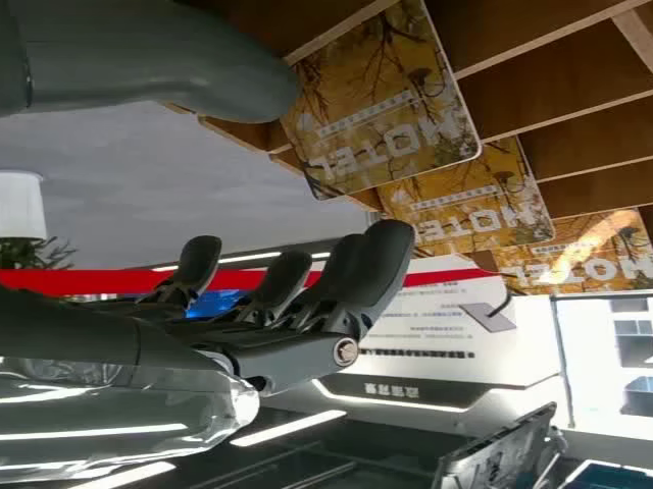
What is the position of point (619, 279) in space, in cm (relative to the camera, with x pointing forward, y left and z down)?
(22.3, -14.1, 1.7)

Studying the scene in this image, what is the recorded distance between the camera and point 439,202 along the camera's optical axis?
194 millimetres

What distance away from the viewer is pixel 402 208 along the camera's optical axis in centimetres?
20.3

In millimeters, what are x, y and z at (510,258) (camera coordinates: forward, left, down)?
(243, -97, 7)

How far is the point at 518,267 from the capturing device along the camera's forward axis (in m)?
0.24

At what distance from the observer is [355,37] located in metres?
0.14

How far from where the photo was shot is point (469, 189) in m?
0.19

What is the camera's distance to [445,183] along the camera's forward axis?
19.0 centimetres

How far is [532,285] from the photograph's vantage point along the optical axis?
0.25m

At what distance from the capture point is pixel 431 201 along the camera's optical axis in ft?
0.64

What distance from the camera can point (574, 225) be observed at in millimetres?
222
